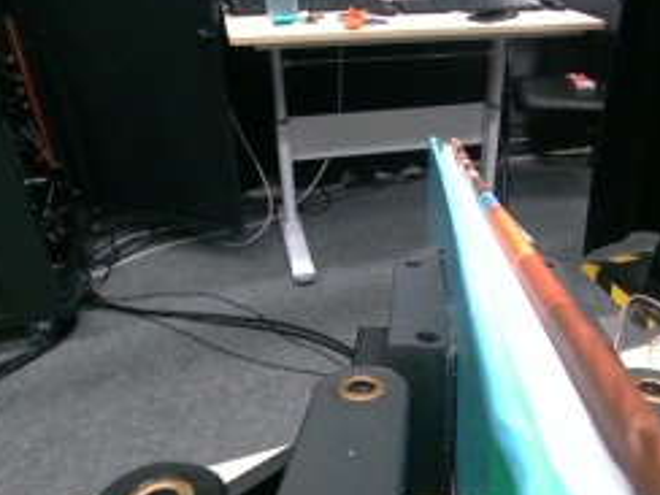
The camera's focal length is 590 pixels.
How far does point <12, 339> lie from the point of view of this shot?
Answer:
approximately 1.69m
Now find how far point <334, 404> is from point <50, 41>.
Answer:
approximately 2.04m
What distance is there between point <620, 47> and point <12, 339>?
Answer:
approximately 1.74m
Does point <380, 133> appear closer to the camera than point <334, 404> in this picture? Answer yes or no.
Answer:
no
camera to point <601, 71> distance pls
Answer:
approximately 2.25m
Ranking point <620, 47> and point <123, 25> by distance from the camera, which comes out farther?
Answer:
point <123, 25>
How far does the camera sit from point <50, 41>?
Answer:
approximately 1.85m
